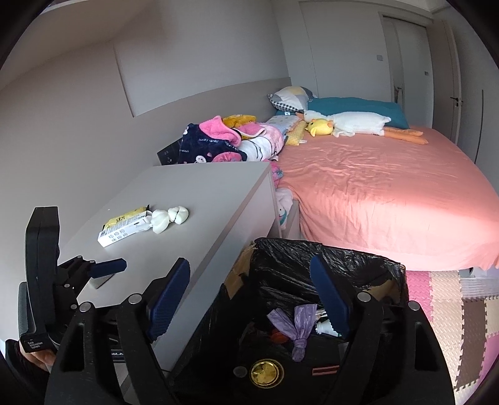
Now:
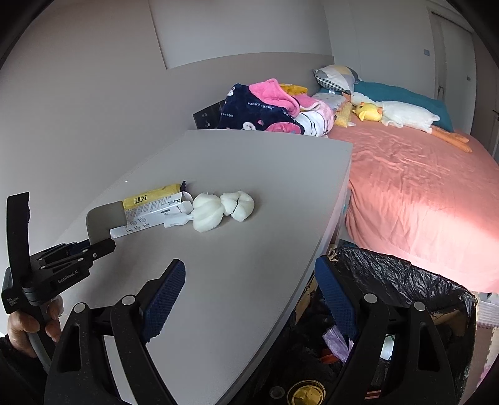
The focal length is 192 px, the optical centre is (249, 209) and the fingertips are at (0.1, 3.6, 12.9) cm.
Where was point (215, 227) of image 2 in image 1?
[165, 229]
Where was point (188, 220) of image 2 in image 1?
[150, 227]
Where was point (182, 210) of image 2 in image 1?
[146, 221]
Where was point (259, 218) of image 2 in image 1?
[191, 220]
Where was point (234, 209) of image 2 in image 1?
[175, 217]
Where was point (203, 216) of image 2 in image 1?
[157, 223]
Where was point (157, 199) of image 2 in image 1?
[131, 217]
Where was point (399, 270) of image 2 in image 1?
[310, 250]
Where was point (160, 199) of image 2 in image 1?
[133, 217]
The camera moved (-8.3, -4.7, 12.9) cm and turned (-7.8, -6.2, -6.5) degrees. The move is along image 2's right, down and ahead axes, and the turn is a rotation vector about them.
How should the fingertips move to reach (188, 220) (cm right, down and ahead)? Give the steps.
Same point in image 1: (150, 227)
Lens distortion: significant, but it mostly cancels in the depth
With the camera's turn undone = (150, 227) rotated by (7.8, 6.2, 6.5) degrees = (175, 191)
Disparity in y = 191 - 220 = -29 px
Pixels from centre = 191 - 209 = -18 px
Depth = (focal length * move down - pixels from centre * move ahead) / disparity = (192 * (-4.7) - (-18) * 12.9) / (-29) = (-902.4 - (-232.2)) / (-29) = -670.2 / (-29) = 23.1 cm
Right of the camera ≈ -7.6 cm
Down from the camera ≈ 1.3 cm
From the fingertips = (right, down, depth) - fingertips = (-7.6, 1.3, 23.1) - (0.1, 3.6, 12.9) = (-7.7, -2.3, 10.2) cm
Between the fingers? no
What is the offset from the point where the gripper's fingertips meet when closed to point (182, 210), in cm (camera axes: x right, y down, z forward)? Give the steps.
Same point in image 1: (146, 221)
Lens distortion: significant, but it mostly cancels in the depth
With the camera's turn undone = (146, 221) rotated by (7.8, 6.2, 6.5) degrees = (172, 185)
Disparity in y = 185 - 210 = -25 px
Pixels from centre = 185 - 209 = -24 px
Depth = (focal length * move down - pixels from centre * move ahead) / disparity = (192 * (-4.7) - (-24) * 12.9) / (-25) = (-902.4 - (-309.6)) / (-25) = -592.8 / (-25) = 23.7 cm
Right of the camera ≈ -8.7 cm
Down from the camera ≈ 0.0 cm
From the fingertips = (right, down, depth) - fingertips = (-8.7, 0.0, 23.7) - (0.1, 3.6, 12.9) = (-8.8, -3.6, 10.8) cm
Between the fingers? no
